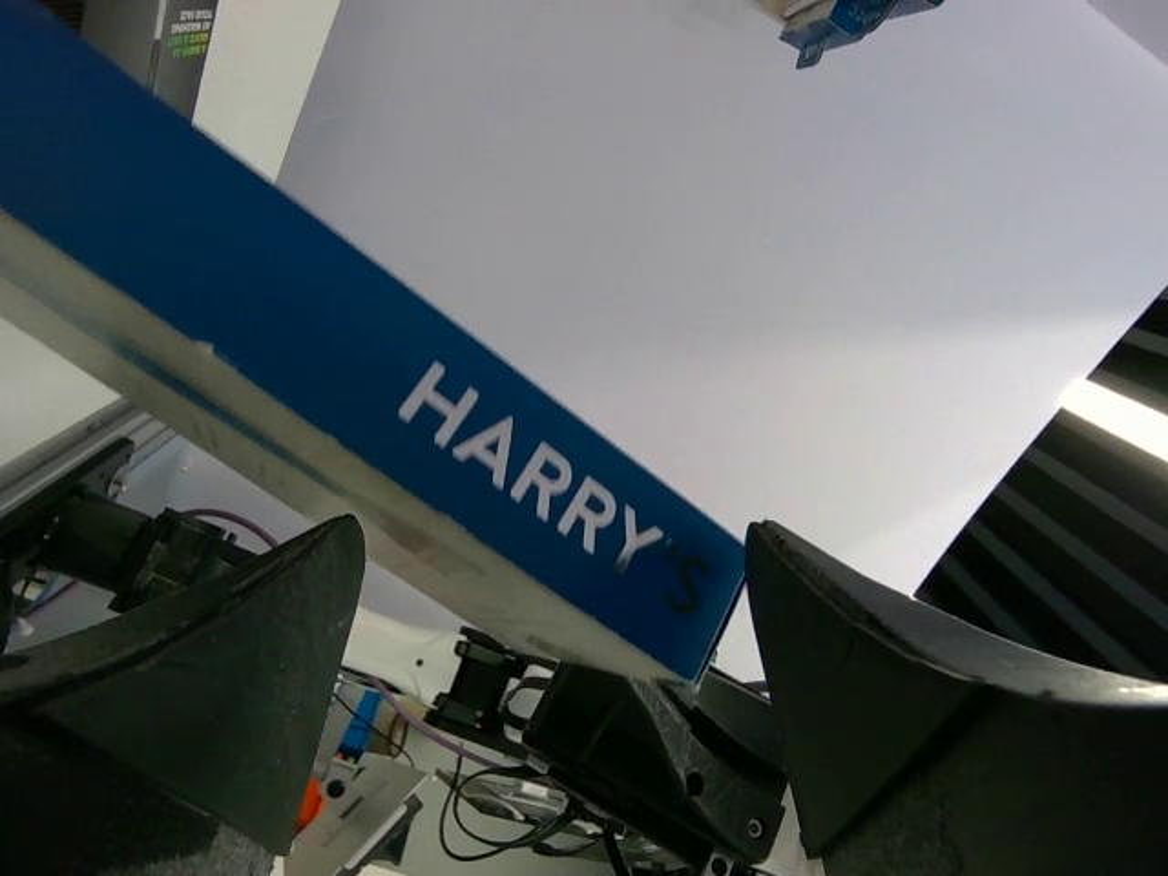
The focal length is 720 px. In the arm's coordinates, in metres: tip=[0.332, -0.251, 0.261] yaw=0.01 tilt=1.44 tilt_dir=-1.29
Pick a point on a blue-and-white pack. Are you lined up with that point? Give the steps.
Blue-and-white pack: at (156, 263)
Going straight down, the gripper lands at: (303, 428)
Gap right in the picture ≈ 0.022 m (measured parallel to the ground, though from here the point appears left of the landing spot)
Gap up in the picture ≈ 0.001 m
Picture right, in the arm's axes = (cos(yaw), sin(yaw)) = (cos(0.01), sin(0.01)) = (1.000, 0.010)
Picture up, in the arm's axes = (-sin(yaw), cos(yaw)) = (-0.010, 1.000)
Move = gap right × picture right + gap up × picture up = 0.022 × (1.000, 0.010) + 0.001 × (-0.010, 1.000) = (0.022, 0.001) m
Target = tip + move = (0.332, -0.251) + (0.022, 0.001) = (0.354, -0.250) m
Distance to move = √(0.022² + 0.001²) = 0.022 m
Lined up (within 0.02 m)? 0.022 ≥ 0.02, so no
